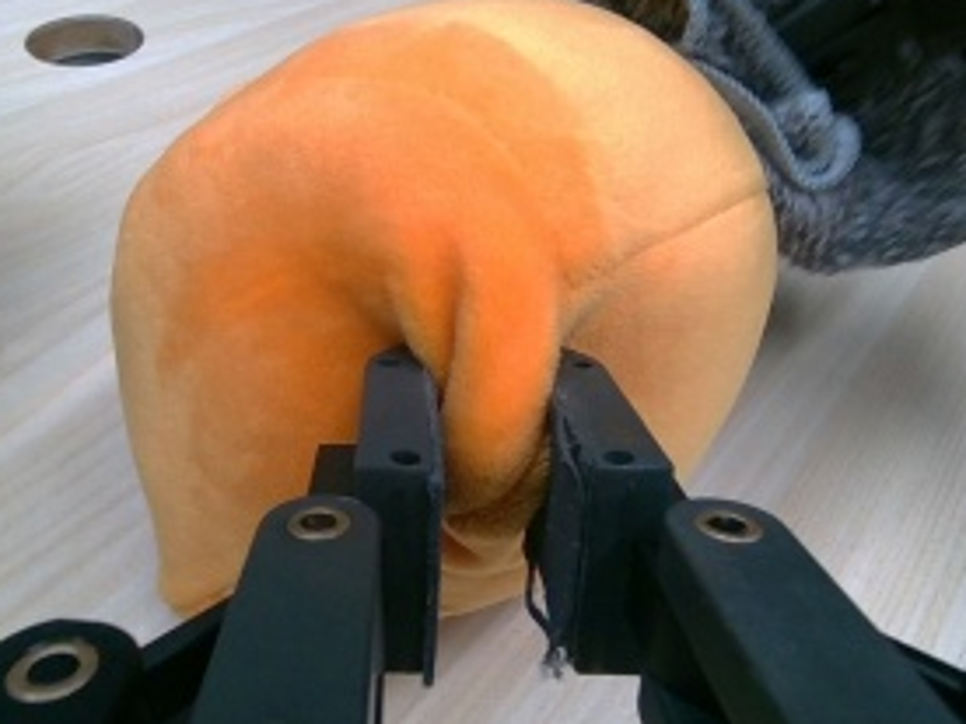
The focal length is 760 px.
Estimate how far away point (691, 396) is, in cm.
12.7
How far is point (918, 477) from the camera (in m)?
0.21
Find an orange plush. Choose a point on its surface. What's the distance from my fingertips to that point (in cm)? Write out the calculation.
Where the fingertips would meet: pixel (478, 421), depth: about 11.4 cm
Orange plush: pixel (470, 194), depth: about 9.3 cm
Ahead = object depth - fingertip depth = 9.3 - 11.4 = -2.1 cm
Right of the fingertips: about -0.3 cm
Down from the fingertips: about -2.9 cm
Total distance = sqrt(ahead^2 + right^2 + down^2) = sqrt((-2.1)^2 + (-0.3)^2 + (-2.9)^2) = 3.6 cm
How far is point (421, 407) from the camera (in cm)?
8.9
